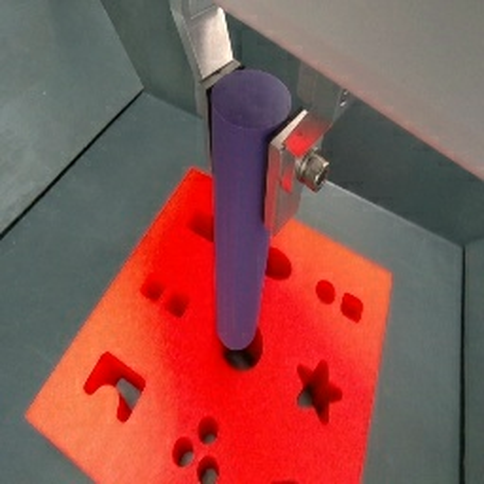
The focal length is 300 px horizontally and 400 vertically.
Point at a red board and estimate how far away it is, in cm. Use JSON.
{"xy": [299, 413], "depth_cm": 22.3}
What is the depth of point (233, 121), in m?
0.108
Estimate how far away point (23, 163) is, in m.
0.355
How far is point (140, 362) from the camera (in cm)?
23.4
